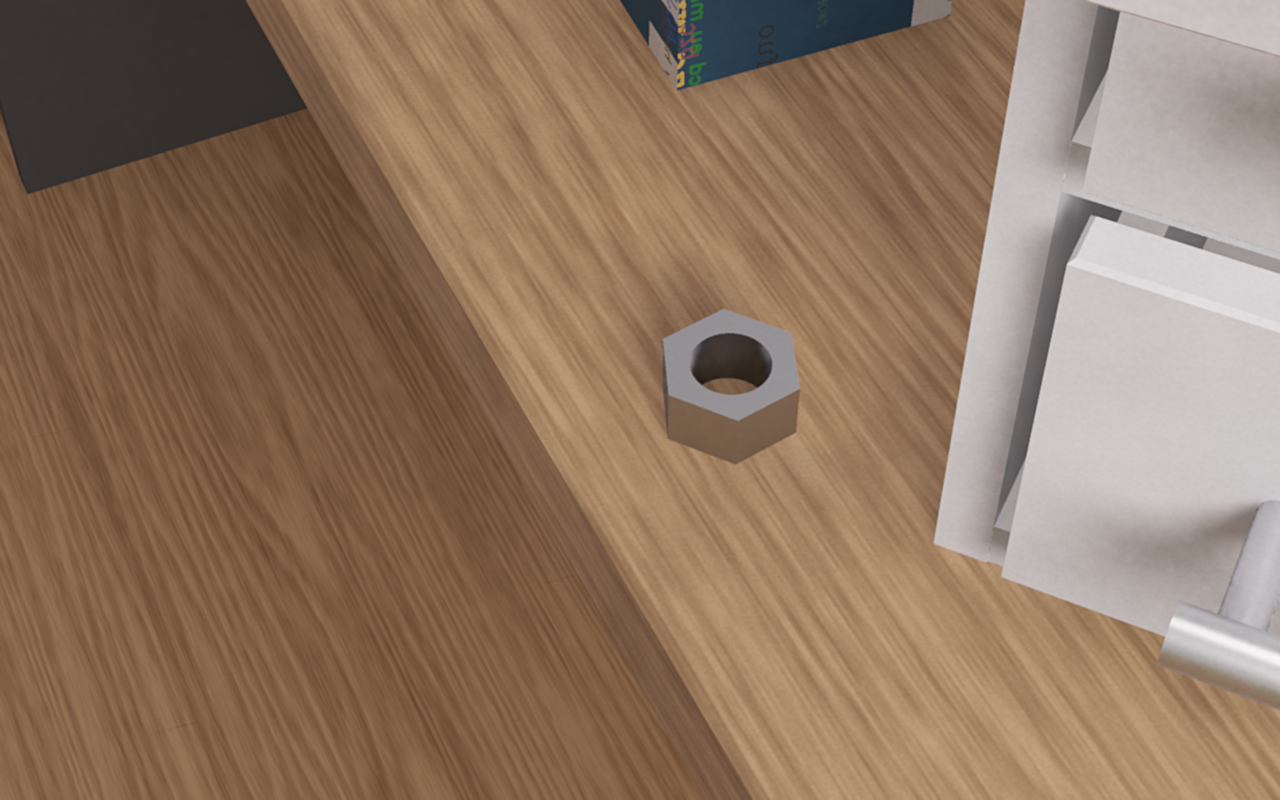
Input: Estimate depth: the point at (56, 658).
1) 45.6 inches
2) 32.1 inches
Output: 1
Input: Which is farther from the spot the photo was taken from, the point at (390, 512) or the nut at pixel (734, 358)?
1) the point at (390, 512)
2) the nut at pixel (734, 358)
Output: 1
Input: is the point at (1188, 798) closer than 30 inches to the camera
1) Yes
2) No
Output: 1
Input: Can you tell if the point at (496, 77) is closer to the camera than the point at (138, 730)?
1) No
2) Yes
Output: 2
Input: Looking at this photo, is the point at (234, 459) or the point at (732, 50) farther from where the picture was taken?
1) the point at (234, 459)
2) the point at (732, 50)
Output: 1
